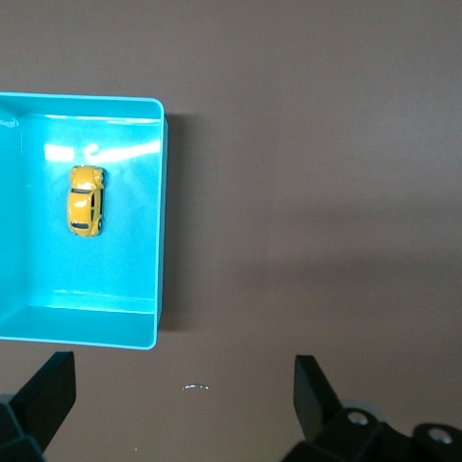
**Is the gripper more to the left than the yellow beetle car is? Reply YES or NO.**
NO.

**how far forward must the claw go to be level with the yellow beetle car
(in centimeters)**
Roughly 37.1 cm.

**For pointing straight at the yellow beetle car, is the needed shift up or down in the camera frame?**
Up.

